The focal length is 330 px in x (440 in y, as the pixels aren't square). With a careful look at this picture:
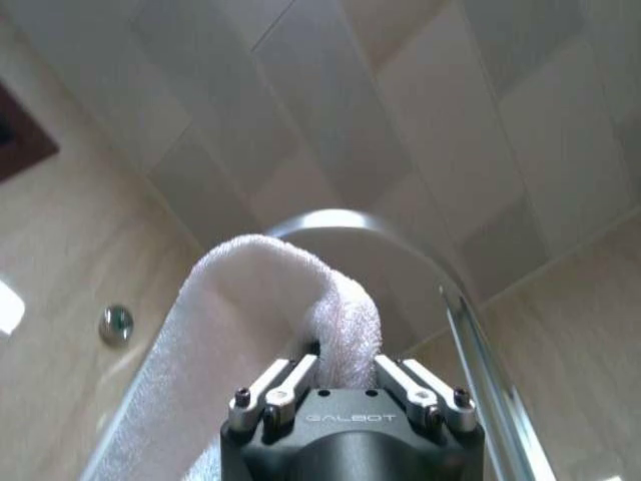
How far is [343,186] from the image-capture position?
4.179 ft

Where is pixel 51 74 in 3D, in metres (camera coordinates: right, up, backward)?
(-0.953, 0.444, -1.119)

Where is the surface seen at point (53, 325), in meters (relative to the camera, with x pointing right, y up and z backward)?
(-0.706, -0.156, -0.834)

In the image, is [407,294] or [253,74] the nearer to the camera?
[253,74]

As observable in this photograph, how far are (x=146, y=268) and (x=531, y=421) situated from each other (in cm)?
130.7

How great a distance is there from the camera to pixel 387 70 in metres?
1.108

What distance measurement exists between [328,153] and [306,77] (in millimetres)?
216

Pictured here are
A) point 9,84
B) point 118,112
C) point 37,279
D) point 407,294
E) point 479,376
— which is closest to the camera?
point 479,376

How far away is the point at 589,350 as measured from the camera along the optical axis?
989 mm

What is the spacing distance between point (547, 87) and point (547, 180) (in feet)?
0.877

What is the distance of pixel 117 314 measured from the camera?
955 mm

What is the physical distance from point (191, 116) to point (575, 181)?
1451mm

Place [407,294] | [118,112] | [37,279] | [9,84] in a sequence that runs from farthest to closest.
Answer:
1. [407,294]
2. [118,112]
3. [9,84]
4. [37,279]

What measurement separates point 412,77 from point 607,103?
684 mm

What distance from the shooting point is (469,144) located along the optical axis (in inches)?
47.03

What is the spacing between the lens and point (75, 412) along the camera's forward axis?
799 mm

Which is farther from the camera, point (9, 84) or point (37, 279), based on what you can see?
point (9, 84)

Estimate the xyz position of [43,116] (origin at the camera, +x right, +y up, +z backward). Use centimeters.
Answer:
(-90.8, 30.9, -103.6)

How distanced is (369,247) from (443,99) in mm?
488

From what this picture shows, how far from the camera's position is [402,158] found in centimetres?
122.5

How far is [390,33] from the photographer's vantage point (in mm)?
1065

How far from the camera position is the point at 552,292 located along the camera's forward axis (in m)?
1.190

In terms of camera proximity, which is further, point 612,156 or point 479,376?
point 612,156
